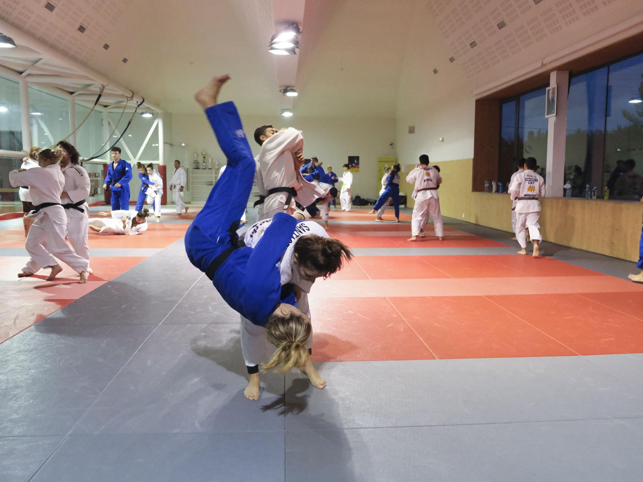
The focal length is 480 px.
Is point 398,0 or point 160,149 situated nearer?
point 398,0

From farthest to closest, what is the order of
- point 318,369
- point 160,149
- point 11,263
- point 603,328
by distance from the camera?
point 160,149 > point 11,263 > point 603,328 > point 318,369

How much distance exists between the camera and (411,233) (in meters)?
9.52

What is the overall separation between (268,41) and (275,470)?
11.1 m

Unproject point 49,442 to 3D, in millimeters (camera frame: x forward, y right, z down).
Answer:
(2132, -1186, 878)

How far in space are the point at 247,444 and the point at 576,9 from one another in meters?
7.56

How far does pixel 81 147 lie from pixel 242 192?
54.7ft

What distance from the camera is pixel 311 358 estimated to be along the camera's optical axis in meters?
2.86

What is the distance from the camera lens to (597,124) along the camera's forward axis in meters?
8.14

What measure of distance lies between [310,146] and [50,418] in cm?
1840

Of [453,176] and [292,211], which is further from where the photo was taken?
[453,176]

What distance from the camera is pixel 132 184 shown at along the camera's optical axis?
19833 mm

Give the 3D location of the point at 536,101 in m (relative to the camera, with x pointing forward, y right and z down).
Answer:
(10.27, 4.62, -2.99)

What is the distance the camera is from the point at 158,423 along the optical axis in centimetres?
231

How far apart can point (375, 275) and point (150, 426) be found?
386cm

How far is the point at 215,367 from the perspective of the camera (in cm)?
299

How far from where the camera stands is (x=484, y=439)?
2160 mm

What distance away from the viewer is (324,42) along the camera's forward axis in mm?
14986

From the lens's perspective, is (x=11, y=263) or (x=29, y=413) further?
(x=11, y=263)

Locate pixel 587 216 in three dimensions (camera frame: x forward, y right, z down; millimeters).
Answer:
(7579, 4226, -396)

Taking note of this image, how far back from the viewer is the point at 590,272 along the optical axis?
5.93 metres

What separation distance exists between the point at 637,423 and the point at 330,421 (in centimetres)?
147

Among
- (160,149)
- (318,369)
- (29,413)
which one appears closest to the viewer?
(29,413)
